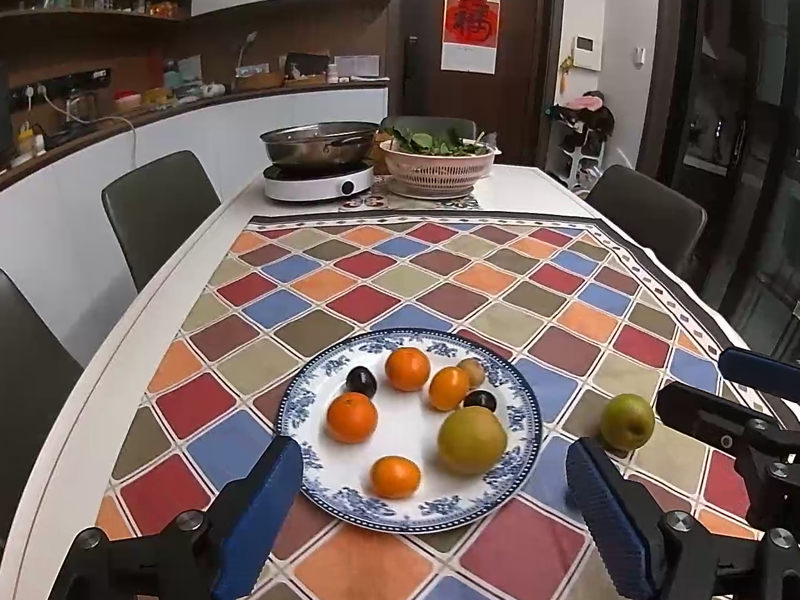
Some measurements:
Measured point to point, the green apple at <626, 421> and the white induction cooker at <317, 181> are 0.688 m apart.
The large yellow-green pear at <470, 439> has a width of 0.051 m.
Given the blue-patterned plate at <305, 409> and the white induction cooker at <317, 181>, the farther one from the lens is the white induction cooker.
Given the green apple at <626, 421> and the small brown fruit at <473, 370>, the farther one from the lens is the small brown fruit.
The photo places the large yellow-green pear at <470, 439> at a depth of 0.265 m.
